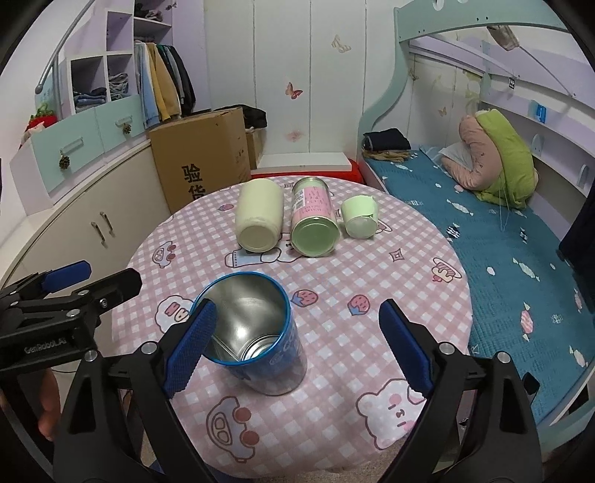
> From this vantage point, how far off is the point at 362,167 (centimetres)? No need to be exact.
158cm
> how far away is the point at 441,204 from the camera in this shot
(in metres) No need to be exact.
0.99m
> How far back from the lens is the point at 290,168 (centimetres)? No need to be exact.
146cm
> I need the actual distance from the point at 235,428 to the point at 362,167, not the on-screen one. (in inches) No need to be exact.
66in
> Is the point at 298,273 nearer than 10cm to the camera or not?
no
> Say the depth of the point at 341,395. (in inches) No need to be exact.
7in
